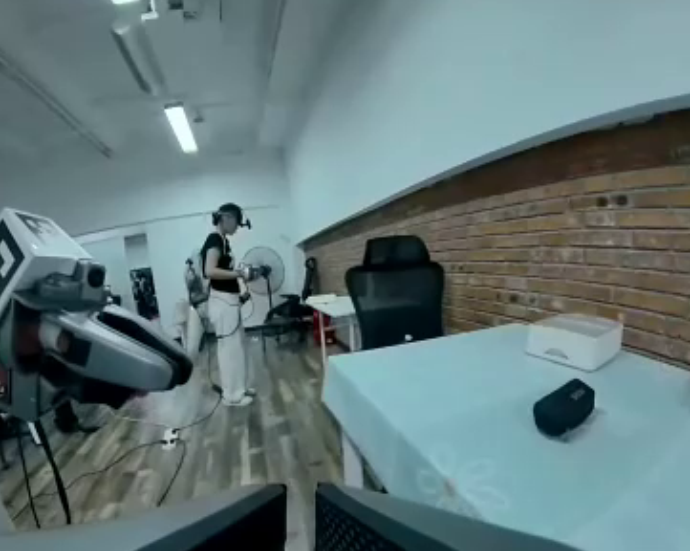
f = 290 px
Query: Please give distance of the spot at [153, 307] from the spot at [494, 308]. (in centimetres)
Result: 480
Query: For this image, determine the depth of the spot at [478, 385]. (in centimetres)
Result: 58
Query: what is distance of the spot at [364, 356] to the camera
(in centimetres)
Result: 83
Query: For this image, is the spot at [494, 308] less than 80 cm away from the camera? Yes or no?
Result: no
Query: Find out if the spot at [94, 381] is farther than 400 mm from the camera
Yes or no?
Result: no
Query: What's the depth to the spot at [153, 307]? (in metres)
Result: 4.17
